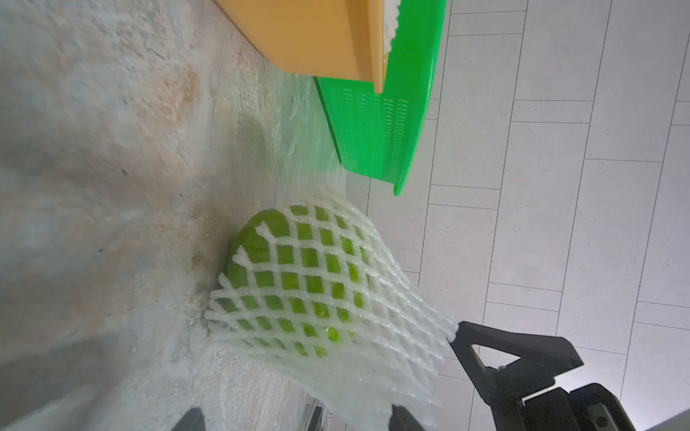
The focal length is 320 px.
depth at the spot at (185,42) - 10.5 cm.
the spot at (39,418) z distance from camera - 6.1 cm.
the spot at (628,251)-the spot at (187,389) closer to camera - The spot at (187,389).
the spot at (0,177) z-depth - 5.2 cm.
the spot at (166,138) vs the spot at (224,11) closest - The spot at (166,138).
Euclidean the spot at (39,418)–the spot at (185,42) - 10.7 cm.
